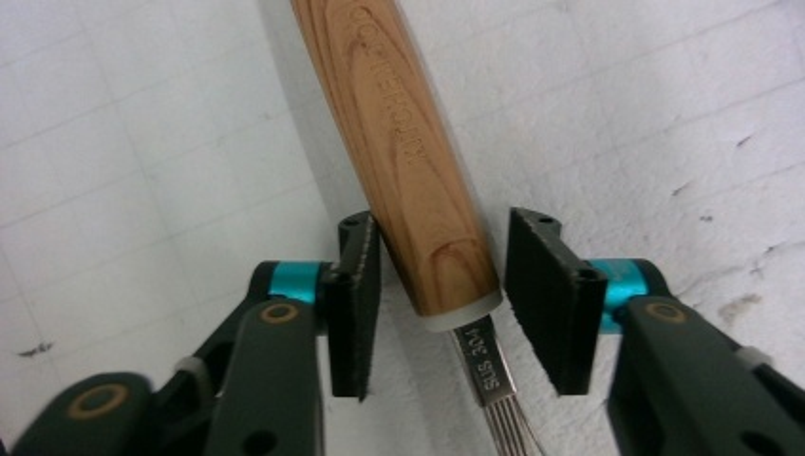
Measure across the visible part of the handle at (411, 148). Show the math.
Physical span ~ 2.3 cm
Edge pixels: (357, 170), (445, 136)
Apparent span = sqrt((445 - 357)**2 + (170 - 136)**2) = 94 px
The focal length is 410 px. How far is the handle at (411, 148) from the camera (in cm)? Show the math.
Depth = focal length * physical span / apparent span = 410 * 2.3 / 94 = 10.0 cm
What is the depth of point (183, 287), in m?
0.11
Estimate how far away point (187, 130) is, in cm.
11.2
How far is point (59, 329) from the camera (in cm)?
11.8
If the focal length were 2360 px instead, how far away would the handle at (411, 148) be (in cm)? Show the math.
Depth = focal length * physical span / apparent span = 2360 * 2.3 / 94 = 57.7 cm
